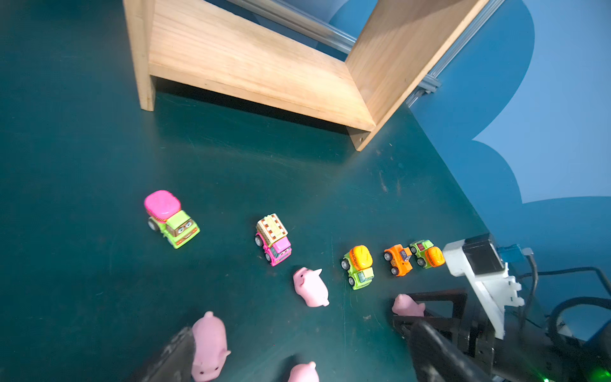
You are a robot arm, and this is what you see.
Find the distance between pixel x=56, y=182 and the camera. 20.5 centimetres
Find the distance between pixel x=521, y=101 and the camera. 56.0 centimetres
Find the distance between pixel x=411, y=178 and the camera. 52.3 centimetres
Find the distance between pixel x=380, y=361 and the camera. 26.6 centimetres
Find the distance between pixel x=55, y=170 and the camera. 21.0 centimetres
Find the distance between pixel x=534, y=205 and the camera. 55.0 centimetres
